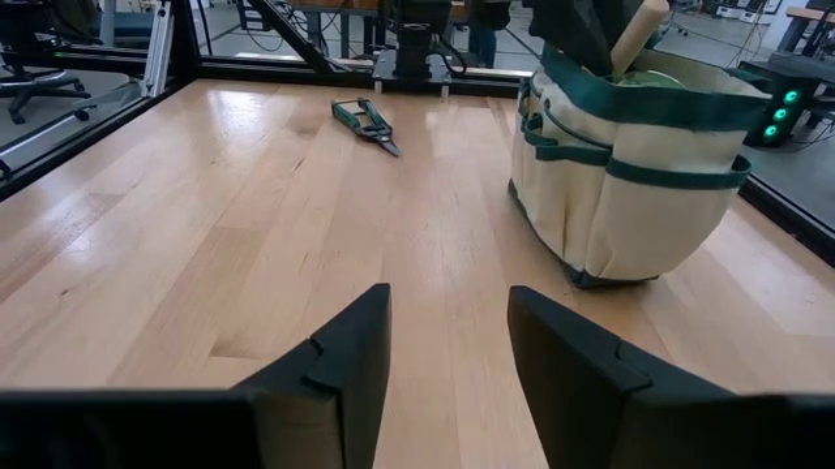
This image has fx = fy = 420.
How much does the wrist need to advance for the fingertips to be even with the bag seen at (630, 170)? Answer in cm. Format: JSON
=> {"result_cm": 15.1}
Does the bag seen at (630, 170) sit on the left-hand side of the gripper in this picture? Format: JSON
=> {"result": false}
